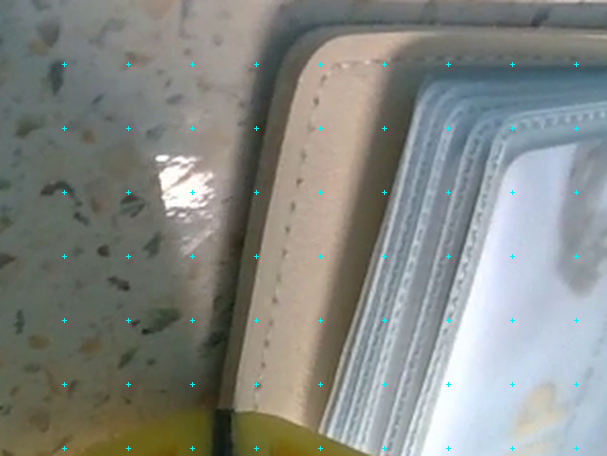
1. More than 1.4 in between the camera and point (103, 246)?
yes
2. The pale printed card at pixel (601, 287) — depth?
roughly 4.3 in
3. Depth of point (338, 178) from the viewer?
roughly 3.4 in
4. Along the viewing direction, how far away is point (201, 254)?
roughly 3.4 in
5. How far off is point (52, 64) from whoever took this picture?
roughly 2.6 in
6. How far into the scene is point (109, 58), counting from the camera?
roughly 2.7 in
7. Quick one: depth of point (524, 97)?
roughly 3.6 in
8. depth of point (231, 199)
roughly 3.3 in
